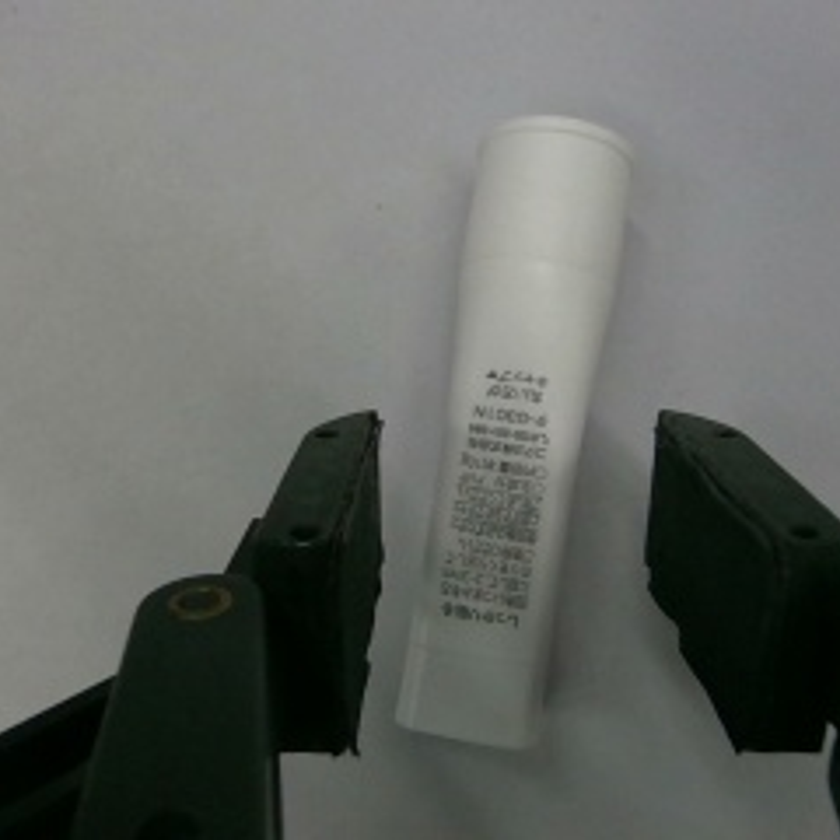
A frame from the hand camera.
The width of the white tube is 19 mm.
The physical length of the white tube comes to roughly 90 mm.
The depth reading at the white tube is 108 mm.
